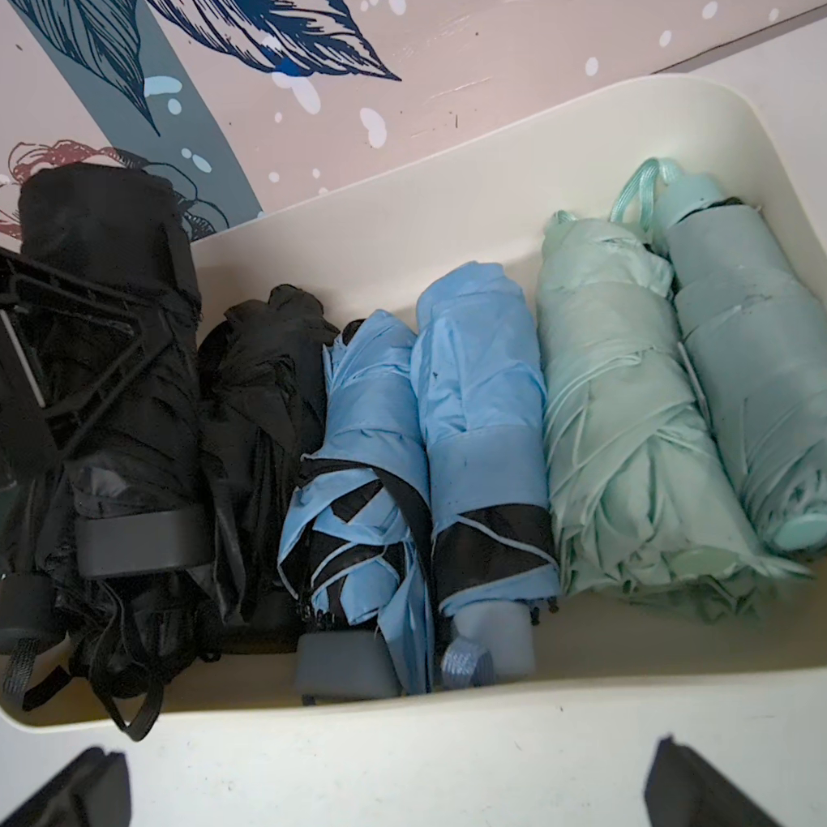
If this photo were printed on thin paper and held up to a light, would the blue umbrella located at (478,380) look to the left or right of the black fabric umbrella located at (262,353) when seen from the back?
left
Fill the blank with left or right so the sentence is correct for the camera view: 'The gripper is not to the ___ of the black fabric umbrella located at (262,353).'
left
